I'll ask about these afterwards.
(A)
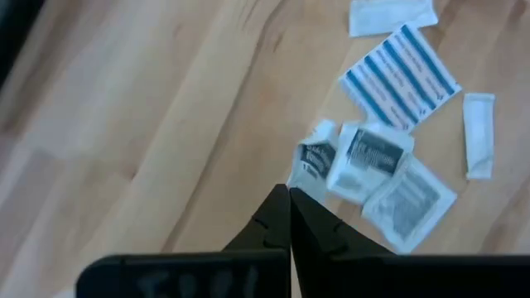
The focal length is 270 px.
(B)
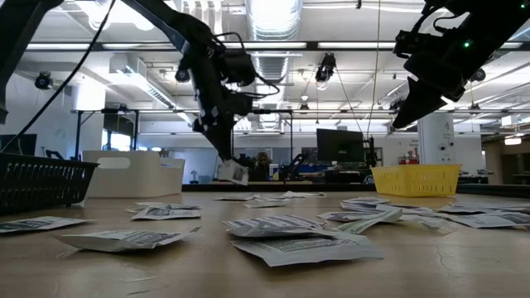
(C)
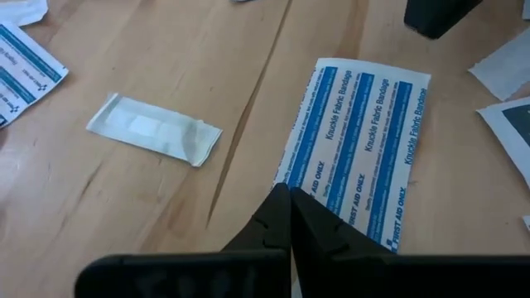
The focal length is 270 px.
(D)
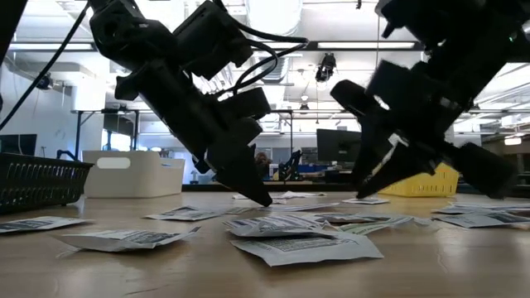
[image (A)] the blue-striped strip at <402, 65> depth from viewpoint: 18.1 cm
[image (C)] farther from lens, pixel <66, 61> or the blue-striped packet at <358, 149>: Pixel <66, 61>
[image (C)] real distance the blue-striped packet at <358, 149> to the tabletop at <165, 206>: 8.6 cm
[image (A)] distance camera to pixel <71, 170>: 17.3 cm
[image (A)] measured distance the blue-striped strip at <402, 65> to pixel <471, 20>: 6.0 cm
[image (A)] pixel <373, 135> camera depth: 18.1 cm
